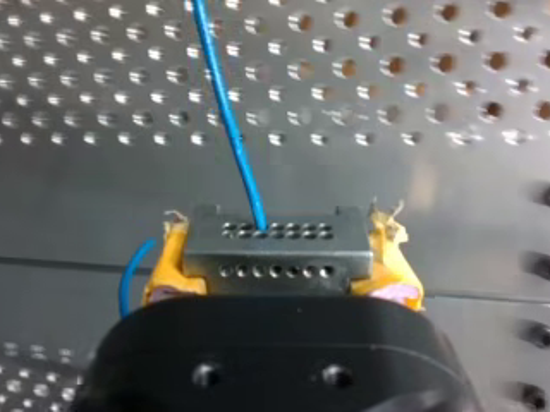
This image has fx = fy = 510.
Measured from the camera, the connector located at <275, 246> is 11.9 centimetres away.
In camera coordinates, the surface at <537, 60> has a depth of 20.3 centimetres.
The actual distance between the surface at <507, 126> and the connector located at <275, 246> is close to 13.8 centimetres.
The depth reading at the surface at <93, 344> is 29.2 centimetres.
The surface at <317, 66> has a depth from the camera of 22.7 centimetres.
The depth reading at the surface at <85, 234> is 27.9 centimetres.
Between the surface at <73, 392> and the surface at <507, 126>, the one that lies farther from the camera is the surface at <73, 392>.
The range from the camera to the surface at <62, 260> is 28.7 centimetres.
